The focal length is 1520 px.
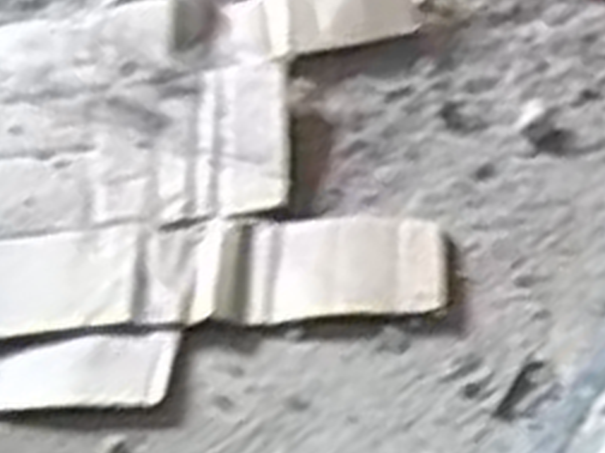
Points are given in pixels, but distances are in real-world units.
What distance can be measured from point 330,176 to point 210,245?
64 mm

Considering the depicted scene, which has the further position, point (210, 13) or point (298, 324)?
point (210, 13)

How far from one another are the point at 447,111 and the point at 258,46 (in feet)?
0.33

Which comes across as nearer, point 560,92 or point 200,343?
point 200,343

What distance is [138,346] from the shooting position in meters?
0.61

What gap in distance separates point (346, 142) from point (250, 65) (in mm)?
66

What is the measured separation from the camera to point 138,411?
58.9cm

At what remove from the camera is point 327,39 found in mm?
723

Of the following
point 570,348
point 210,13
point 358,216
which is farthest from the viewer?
point 210,13

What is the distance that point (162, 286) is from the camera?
2.061ft

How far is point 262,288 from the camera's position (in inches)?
24.54

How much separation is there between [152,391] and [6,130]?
181 millimetres

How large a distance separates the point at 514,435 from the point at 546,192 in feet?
0.43

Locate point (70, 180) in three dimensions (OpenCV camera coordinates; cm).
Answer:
(-10.2, -2.0, 68.6)

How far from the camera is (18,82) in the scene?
2.429 ft

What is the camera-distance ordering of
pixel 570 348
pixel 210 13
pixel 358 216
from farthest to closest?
pixel 210 13, pixel 358 216, pixel 570 348

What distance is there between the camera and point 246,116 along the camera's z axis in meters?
0.69

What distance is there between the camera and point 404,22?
73.1 cm

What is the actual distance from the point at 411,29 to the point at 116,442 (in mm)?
260

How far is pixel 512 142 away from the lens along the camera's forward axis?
66.9 cm

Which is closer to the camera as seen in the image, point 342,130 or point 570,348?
point 570,348

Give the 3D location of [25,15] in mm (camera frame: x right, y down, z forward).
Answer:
(-142, -109, 794)

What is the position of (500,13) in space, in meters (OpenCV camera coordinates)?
(0.097, -0.105, 0.736)
